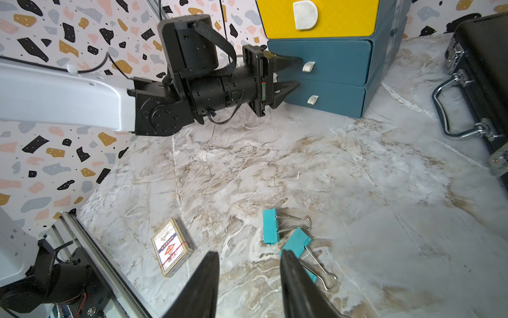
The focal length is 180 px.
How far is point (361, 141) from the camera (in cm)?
33.0
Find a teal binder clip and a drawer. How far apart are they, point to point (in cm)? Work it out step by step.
Teal binder clip: pixel (270, 223), depth ≈ 29.4 cm
Drawer: pixel (346, 18), depth ≈ 23.8 cm
Offset across the image ≈ 29.2 cm
Depth offset = 29.4 − 23.8 = 5.6 cm
Distance = √(offset across the image² + depth offset²) = √(29.2² + 5.6²) = 29.7 cm
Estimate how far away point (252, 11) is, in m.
0.562
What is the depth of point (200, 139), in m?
0.513
